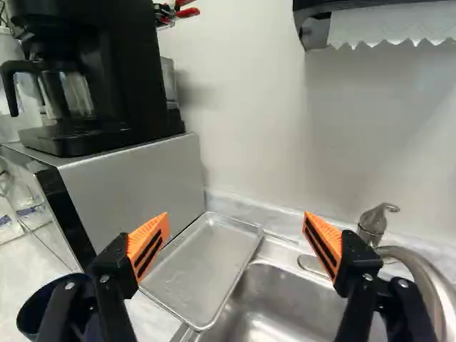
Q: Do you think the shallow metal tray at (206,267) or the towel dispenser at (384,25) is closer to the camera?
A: Going with the towel dispenser.
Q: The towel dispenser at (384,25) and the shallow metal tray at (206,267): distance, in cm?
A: Looks like 57.3 centimeters.
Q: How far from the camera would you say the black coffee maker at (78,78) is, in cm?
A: 38.3 centimeters.
